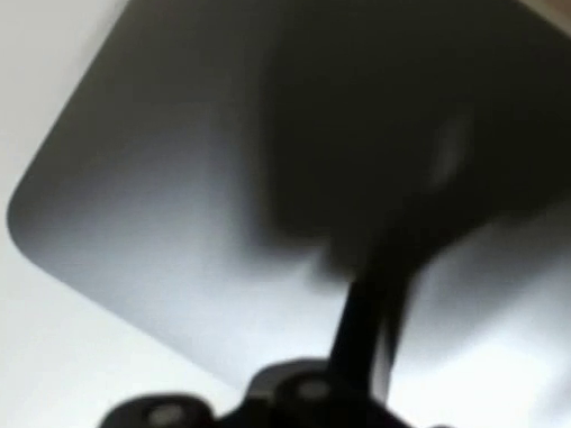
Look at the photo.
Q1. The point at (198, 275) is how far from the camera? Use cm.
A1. About 23.0 cm from the camera.

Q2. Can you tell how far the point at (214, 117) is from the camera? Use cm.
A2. Its depth is about 21.1 cm.

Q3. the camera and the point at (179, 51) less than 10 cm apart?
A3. no

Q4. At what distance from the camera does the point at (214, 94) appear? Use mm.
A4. Maybe 209 mm.

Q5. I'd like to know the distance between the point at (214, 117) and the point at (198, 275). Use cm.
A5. Roughly 4.5 cm.

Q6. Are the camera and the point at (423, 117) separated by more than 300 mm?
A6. no

